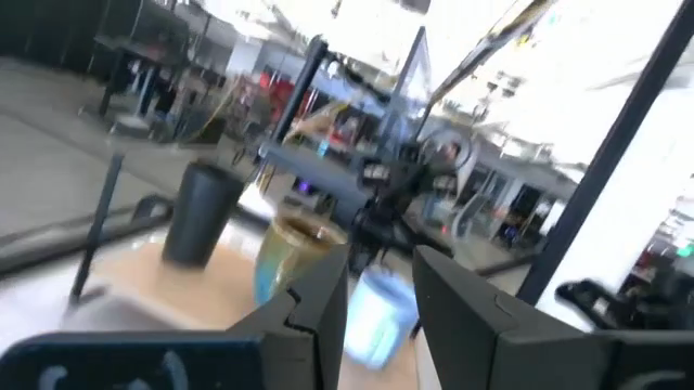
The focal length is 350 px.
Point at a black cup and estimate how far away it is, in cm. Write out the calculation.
Pixel: (201, 211)
Endpoints: (176, 265), (219, 166)
Size in pixels = sqrt((219 - 176)^2 + (265 - 166)^2) = 108 px
Actual size: about 14.2 cm
Distance from the camera = focal length * actual size / size in pixels = 350 * 14.2 / 108 = 46.0 cm
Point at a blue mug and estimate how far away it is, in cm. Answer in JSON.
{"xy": [377, 314], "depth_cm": 39.8}
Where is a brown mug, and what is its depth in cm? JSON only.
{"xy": [290, 255], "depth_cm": 40.5}
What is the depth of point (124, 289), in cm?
38.2
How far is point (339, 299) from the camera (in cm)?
7.9
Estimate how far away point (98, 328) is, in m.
0.360
